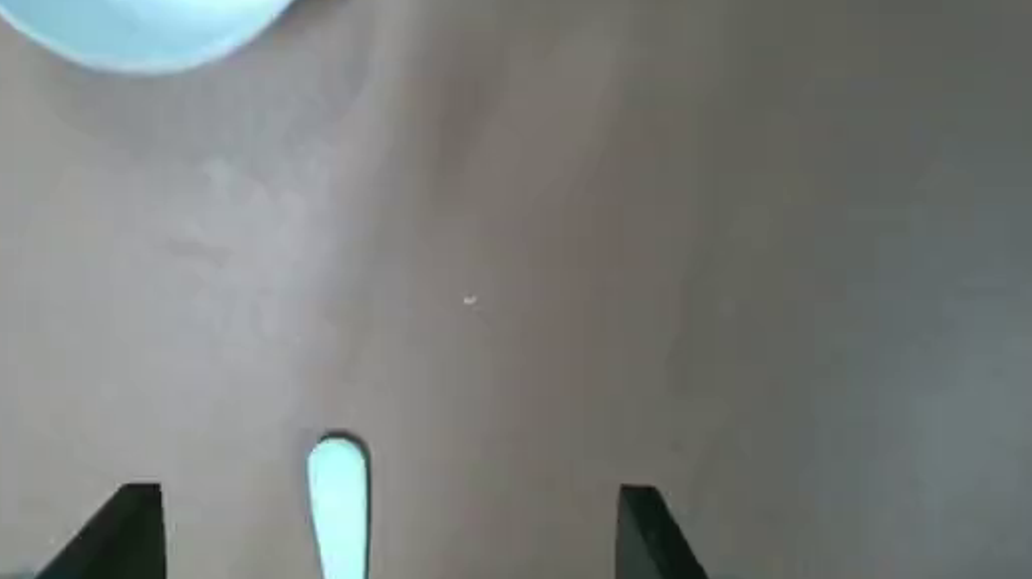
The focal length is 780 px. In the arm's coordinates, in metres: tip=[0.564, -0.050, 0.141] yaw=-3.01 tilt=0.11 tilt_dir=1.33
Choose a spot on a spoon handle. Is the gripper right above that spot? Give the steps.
Spoon handle: at (337, 460)
Going straight down, the gripper lands at: (435, 294)
Gap right in the picture ≈ -0.041 m
Gap up in the picture ≈ -0.070 m
Picture right, in the arm's axes = (cos(yaw), sin(yaw)) = (cos(-3.01), sin(-3.01)) = (-0.991, -0.131)
Picture up, in the arm's axes = (-sin(yaw), cos(yaw)) = (0.131, -0.991)
Move = gap right · picture right + gap up · picture up = -0.041 · (-0.991, -0.131) + (-0.070) · (0.131, -0.991) = (0.031, 0.075) m
Goal = tip + move = (0.564, -0.050) + (0.031, 0.075) = (0.595, 0.025) m
Length of the move = √(0.031² + 0.075²) = 0.081 m
Lined up (within 0.02 m)? 0.081 ≥ 0.02, so no
